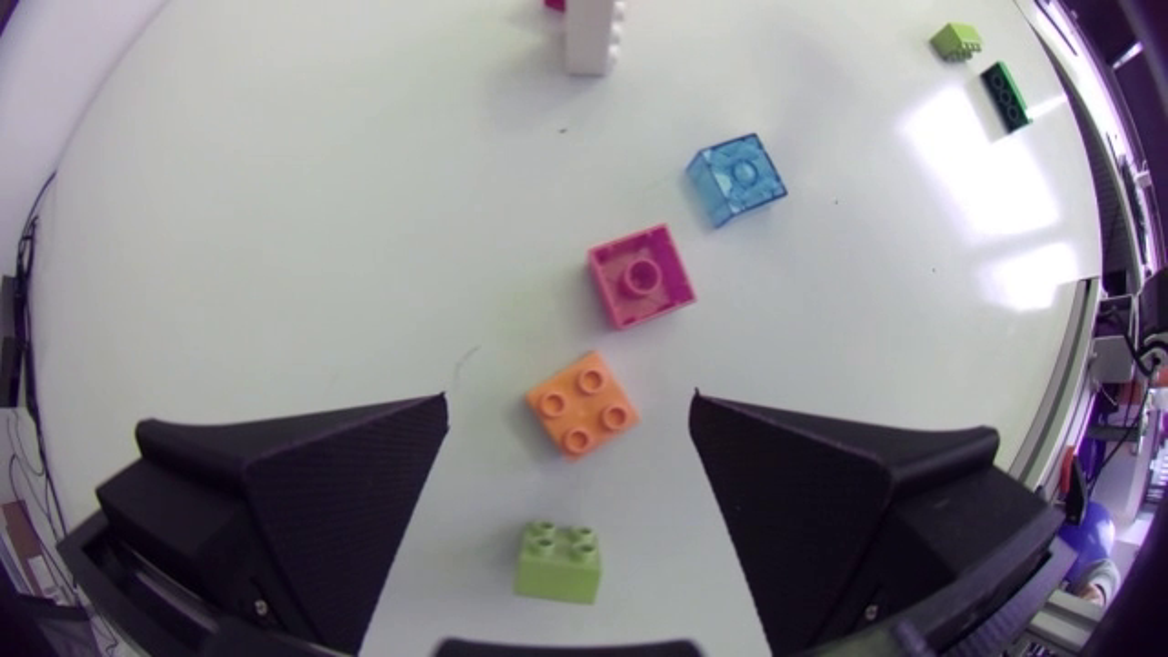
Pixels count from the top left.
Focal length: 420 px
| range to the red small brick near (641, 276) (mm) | 153 |
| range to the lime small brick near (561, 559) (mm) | 132 |
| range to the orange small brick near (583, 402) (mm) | 152 |
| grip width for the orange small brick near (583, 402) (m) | 0.034 |
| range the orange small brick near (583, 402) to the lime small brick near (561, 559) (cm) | 6.2 |
